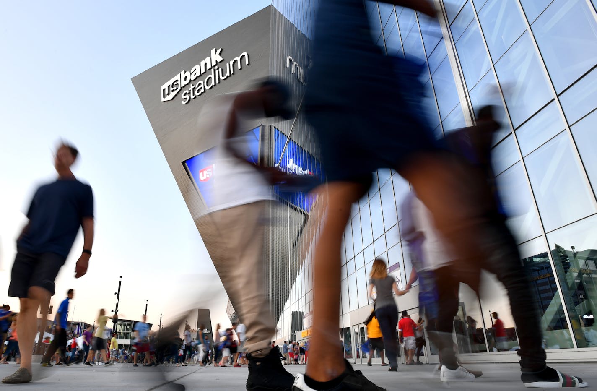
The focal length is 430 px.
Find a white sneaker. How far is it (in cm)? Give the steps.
Location: (455, 375)
Endpoints: (440, 373), (475, 378)
Span in the image = √((475 - 440)² + (378 - 373)²) = 35 px
True span ≈ 26.7 cm
Distance from the camera = focal length · true span / span in the image = 430 · 26.7 / 35 = 328.0 cm
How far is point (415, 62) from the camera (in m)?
3.73
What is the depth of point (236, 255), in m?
3.81
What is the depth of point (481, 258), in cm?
291.4
